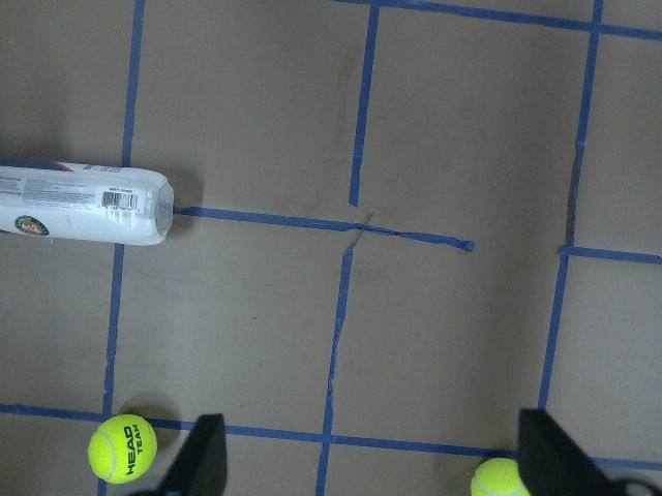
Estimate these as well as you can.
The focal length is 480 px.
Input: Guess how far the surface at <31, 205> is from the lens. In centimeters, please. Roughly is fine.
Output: 44 centimeters
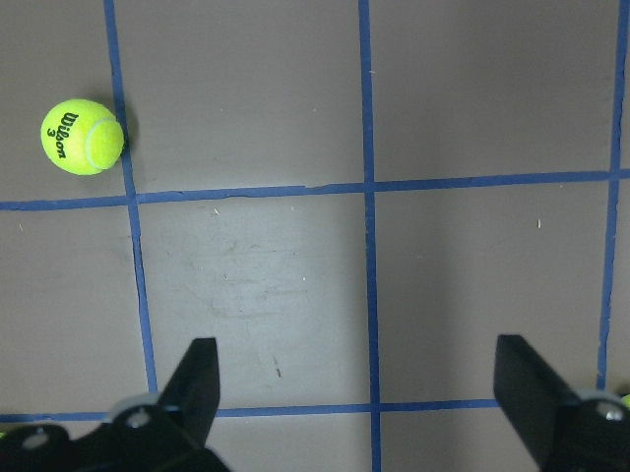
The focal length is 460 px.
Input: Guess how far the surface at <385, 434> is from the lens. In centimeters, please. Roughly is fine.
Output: 50 centimeters
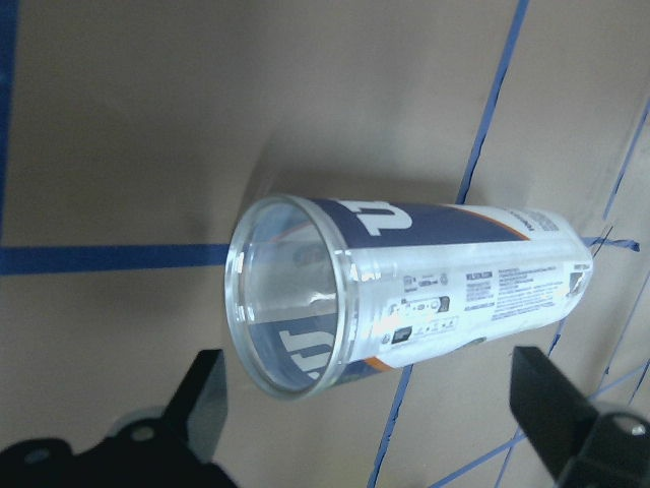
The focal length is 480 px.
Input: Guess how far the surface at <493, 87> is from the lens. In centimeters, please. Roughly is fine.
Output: 28 centimeters
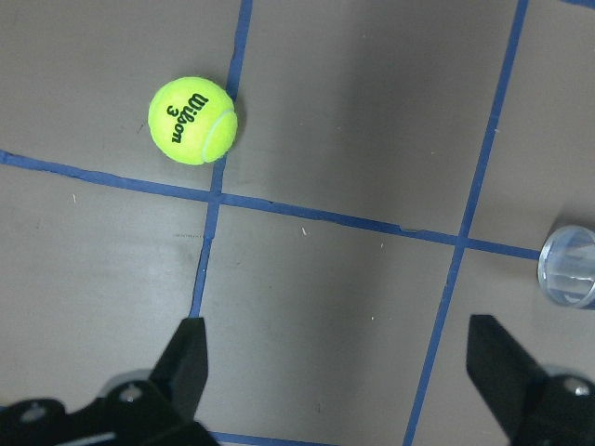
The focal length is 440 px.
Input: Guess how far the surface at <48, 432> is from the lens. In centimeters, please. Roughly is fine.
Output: 9 centimeters
